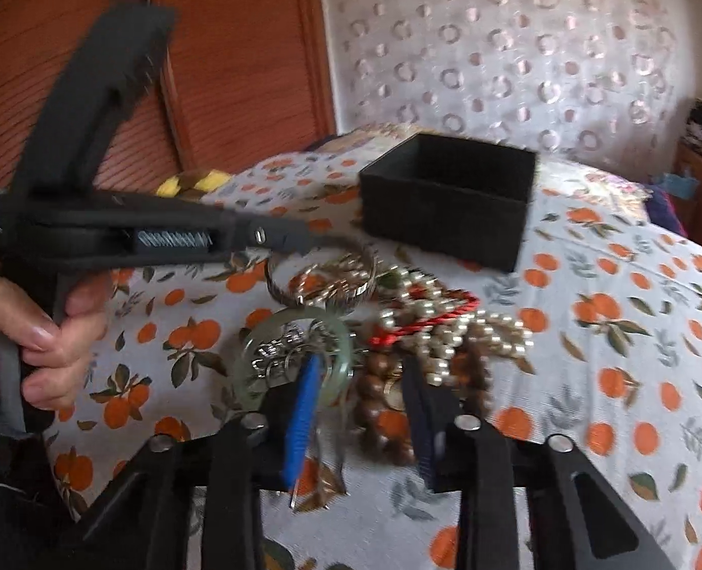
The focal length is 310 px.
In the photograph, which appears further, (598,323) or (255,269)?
(255,269)

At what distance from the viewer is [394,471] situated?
4.81 inches

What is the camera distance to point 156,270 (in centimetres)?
27.0

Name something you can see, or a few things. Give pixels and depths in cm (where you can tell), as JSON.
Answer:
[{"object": "open black box", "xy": [443, 201], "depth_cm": 20.0}, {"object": "silver bangle", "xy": [362, 288]}, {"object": "pale jade bangle", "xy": [260, 349]}, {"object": "wooden bead bracelet", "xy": [377, 395]}]

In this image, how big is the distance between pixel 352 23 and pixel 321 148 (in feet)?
4.57

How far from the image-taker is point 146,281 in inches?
10.20

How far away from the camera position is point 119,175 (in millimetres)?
653

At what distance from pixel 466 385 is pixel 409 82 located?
221.6cm

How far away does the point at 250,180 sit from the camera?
1.323 feet

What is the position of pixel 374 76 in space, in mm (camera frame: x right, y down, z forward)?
(158, -1493, 1878)

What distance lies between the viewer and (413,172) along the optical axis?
304 mm

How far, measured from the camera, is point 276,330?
0.18 meters

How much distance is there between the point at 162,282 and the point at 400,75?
216.8 cm

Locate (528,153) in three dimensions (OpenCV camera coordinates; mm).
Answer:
(166, -124, 243)

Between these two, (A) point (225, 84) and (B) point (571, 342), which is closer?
(B) point (571, 342)

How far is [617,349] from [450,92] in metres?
2.11

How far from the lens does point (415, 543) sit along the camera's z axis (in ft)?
0.31

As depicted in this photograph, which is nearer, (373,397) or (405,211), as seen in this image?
(373,397)
